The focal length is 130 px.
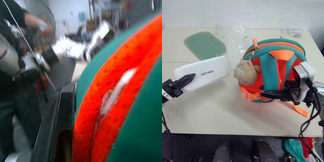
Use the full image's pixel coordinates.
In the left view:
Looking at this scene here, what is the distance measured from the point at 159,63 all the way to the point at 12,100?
883mm

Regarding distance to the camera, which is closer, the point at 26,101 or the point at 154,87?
the point at 154,87

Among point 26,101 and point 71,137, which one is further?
point 26,101

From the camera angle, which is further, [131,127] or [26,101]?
[26,101]

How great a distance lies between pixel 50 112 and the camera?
6.6cm

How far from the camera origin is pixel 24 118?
2.803 feet

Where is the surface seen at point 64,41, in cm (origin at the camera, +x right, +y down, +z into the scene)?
(-5.1, -12.3, 41.2)

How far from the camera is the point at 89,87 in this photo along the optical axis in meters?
0.058

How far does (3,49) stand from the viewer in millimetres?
306

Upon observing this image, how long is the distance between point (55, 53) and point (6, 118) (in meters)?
0.593

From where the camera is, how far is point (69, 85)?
7.9 cm

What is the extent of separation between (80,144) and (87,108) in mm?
16

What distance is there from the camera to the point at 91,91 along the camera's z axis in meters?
0.056

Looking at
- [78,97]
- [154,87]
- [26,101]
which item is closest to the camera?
[154,87]

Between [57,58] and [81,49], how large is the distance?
0.080 m

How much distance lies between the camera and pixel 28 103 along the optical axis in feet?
2.804

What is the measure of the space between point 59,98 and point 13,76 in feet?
1.152

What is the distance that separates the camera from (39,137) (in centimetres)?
6.2

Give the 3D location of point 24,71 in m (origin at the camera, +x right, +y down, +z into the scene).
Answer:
(-0.157, -0.026, 0.361)

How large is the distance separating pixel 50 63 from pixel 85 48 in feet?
0.380

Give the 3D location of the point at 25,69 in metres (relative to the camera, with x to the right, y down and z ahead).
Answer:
(-0.153, -0.032, 0.361)

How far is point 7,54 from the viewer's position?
31.6cm

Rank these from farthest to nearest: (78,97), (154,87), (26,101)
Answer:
(26,101) → (78,97) → (154,87)
